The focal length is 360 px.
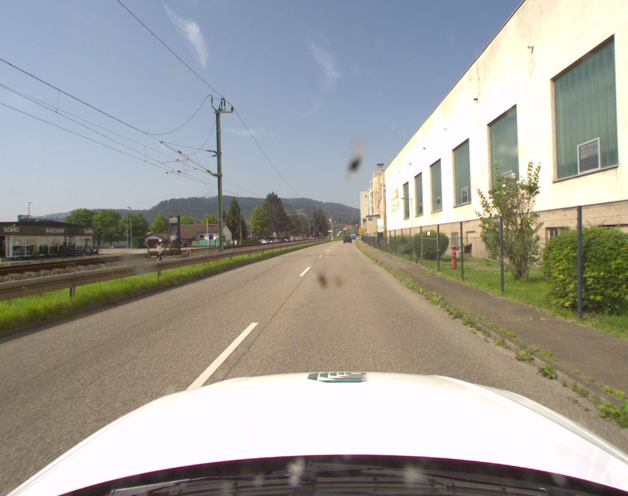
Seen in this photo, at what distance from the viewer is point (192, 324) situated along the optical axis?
257 inches

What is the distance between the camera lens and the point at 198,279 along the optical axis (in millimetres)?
13835

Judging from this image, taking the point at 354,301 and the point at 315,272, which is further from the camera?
the point at 315,272

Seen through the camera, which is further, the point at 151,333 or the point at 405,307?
the point at 405,307

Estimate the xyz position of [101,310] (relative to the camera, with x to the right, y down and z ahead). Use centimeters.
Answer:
(-449, 130, 795)

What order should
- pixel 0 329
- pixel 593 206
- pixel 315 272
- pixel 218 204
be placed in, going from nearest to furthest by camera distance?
1. pixel 0 329
2. pixel 593 206
3. pixel 315 272
4. pixel 218 204

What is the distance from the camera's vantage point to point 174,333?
6.00 meters

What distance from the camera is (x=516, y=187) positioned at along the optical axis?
990cm

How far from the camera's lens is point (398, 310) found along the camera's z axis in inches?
293

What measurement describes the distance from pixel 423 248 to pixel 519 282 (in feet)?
31.3

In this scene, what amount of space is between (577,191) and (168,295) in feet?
44.8

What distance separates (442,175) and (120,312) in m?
24.4

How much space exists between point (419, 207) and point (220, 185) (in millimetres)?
18651

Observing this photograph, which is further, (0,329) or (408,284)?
(408,284)

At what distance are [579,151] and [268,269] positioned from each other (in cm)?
1331

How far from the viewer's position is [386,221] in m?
53.7

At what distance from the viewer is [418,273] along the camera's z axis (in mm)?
13666

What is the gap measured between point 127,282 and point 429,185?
25.6 metres

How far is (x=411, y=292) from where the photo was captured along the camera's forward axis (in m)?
9.94

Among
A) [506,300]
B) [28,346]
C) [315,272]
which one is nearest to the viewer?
[28,346]

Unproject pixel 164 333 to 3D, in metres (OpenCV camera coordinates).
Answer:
(-2.38, 1.35, 5.96)

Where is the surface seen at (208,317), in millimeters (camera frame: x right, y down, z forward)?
(-2022, 1311, 7105)

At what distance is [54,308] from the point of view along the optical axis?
724 cm
